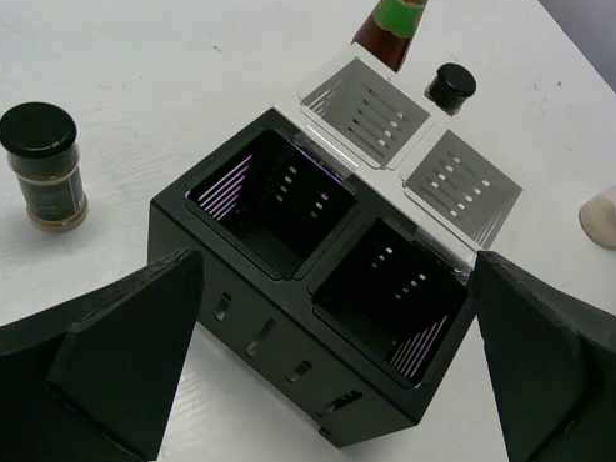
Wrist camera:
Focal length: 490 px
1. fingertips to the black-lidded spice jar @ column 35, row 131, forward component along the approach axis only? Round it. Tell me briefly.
Approx. 13 centimetres.
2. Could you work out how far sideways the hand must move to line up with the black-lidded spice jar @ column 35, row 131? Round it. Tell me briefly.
Best guess: 18 centimetres left.
